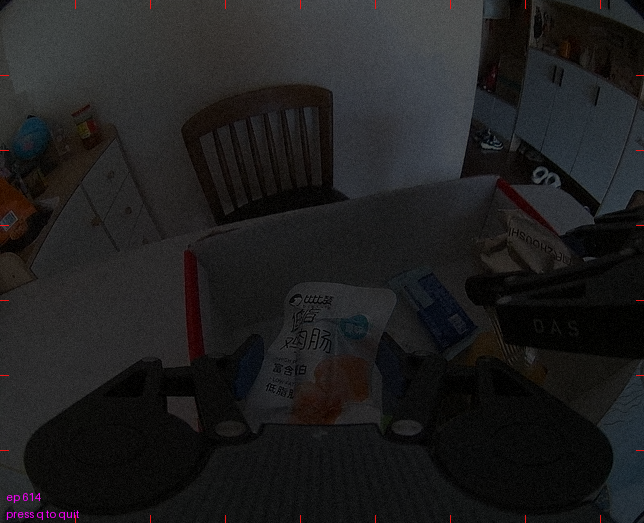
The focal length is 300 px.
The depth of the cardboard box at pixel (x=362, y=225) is 23 centimeters.
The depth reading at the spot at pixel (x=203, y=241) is 20 centimeters.
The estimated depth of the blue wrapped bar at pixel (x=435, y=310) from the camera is 26 centimeters.
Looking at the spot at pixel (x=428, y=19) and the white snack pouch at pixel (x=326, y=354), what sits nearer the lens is the white snack pouch at pixel (x=326, y=354).
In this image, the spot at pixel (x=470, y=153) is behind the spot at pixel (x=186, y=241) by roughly 170 centimeters.
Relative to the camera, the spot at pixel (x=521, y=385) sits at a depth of 7 centimeters.
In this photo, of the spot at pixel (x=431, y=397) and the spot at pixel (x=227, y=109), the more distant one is the spot at pixel (x=227, y=109).
